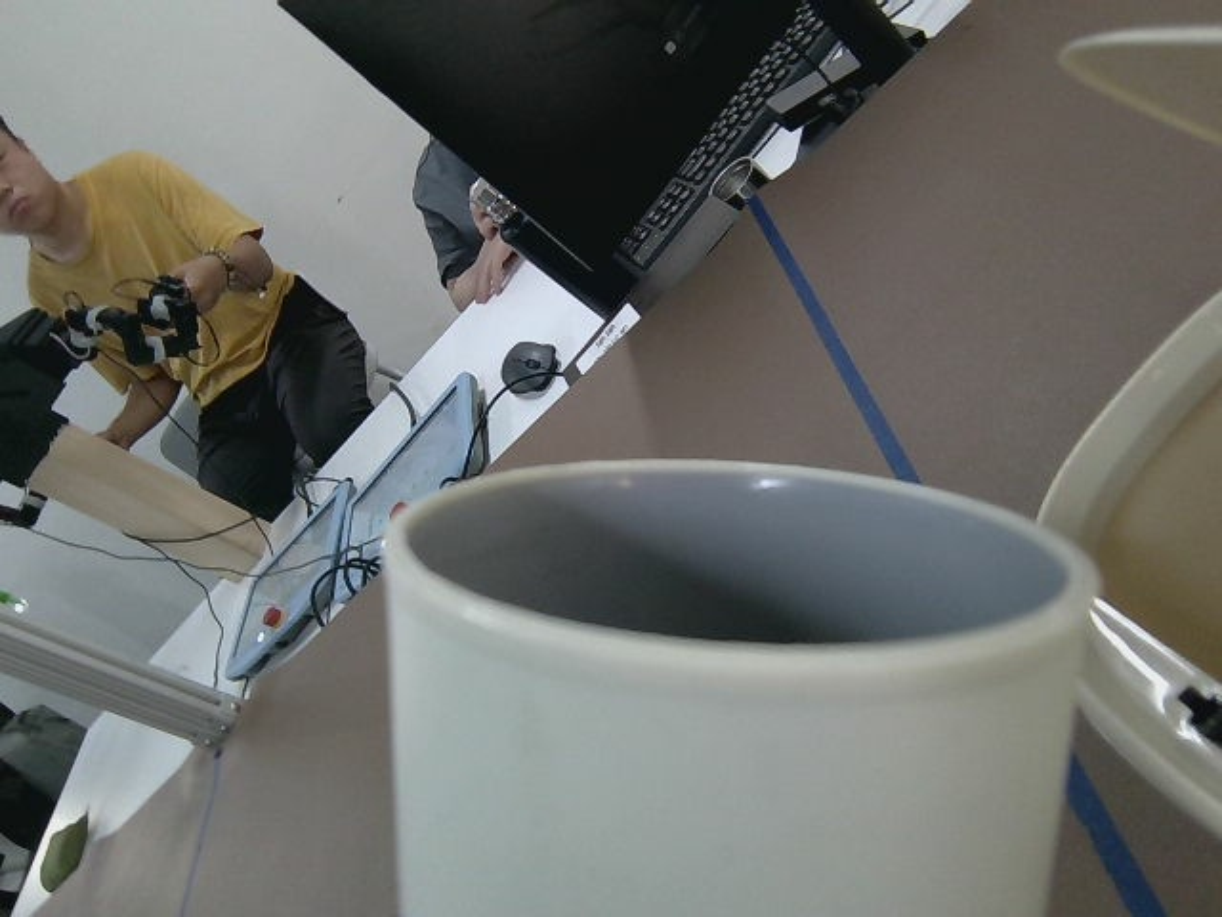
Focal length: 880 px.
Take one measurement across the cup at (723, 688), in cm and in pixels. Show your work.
Actual span ≈ 7.6 cm
Opposite edges: (392, 688), (1074, 688)
Span in the image = 1074 - 392 = 682 px
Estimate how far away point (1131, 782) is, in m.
0.29
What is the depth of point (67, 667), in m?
0.89
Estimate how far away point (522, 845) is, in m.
0.08
